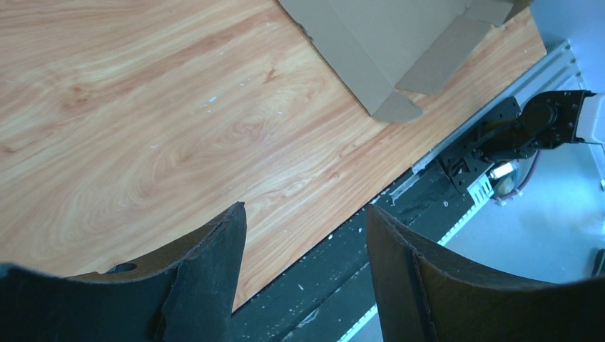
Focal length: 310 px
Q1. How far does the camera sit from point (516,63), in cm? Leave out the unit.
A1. 54.1

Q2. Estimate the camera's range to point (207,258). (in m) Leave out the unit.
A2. 0.090

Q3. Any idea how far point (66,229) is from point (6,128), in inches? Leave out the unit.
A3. 4.0

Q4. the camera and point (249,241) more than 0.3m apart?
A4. yes

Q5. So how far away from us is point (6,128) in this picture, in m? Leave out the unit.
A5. 0.273

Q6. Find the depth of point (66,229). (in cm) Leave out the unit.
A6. 28.8

